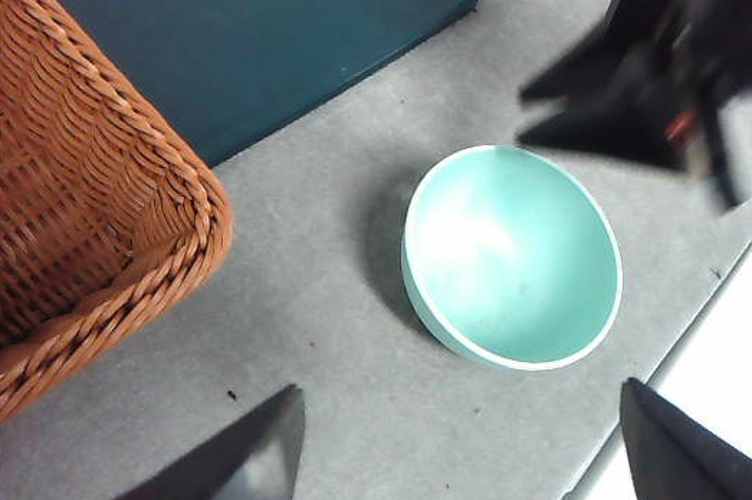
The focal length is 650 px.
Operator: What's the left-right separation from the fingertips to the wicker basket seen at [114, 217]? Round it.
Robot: left 0.16 meters
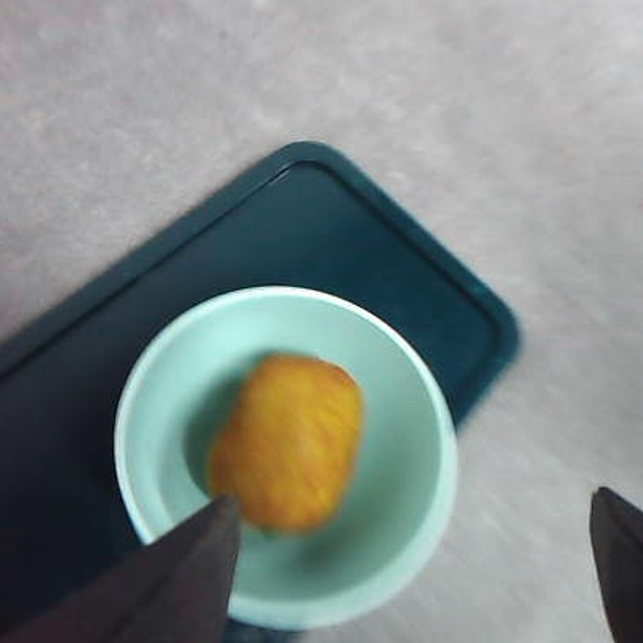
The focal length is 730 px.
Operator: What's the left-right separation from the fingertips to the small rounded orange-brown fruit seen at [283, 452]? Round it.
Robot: left 0.05 meters
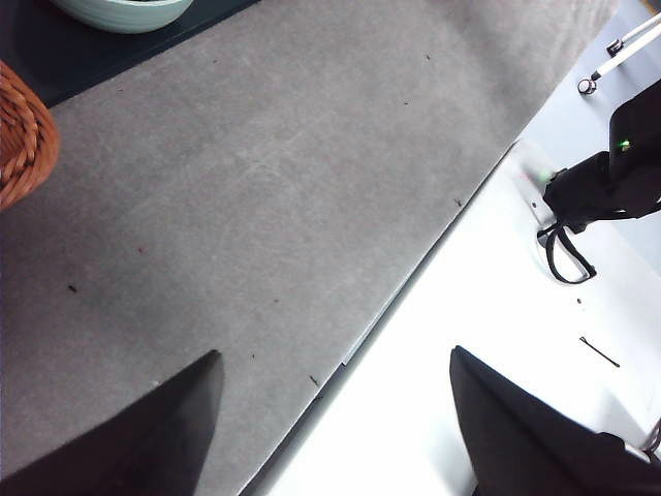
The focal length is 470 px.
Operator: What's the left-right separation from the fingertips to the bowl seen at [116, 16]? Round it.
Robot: left 0.13 meters
